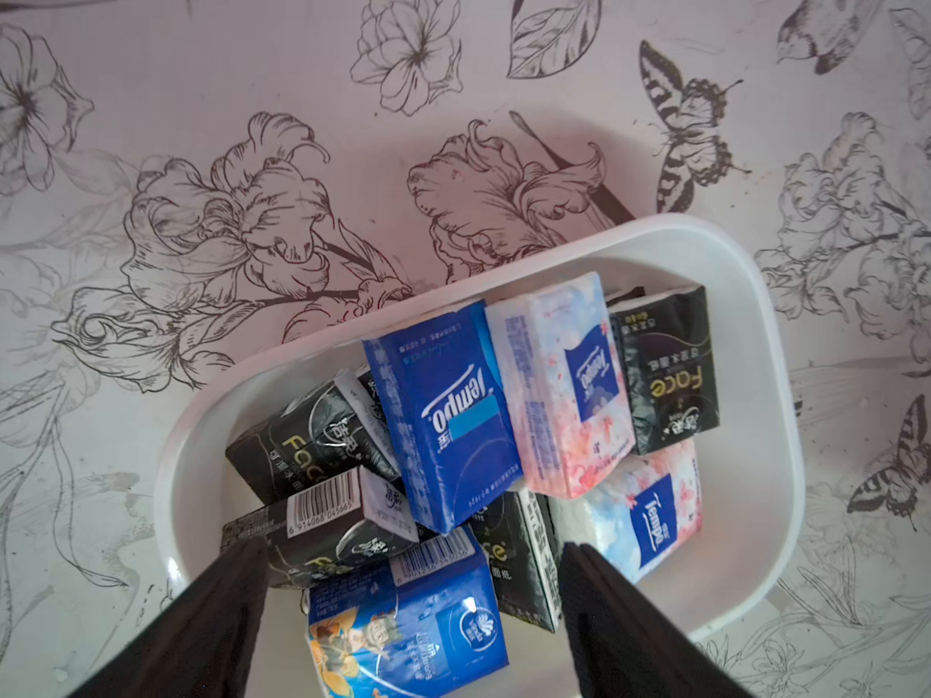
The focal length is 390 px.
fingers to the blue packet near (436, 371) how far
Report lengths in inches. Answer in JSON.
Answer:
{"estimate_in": 2.4}
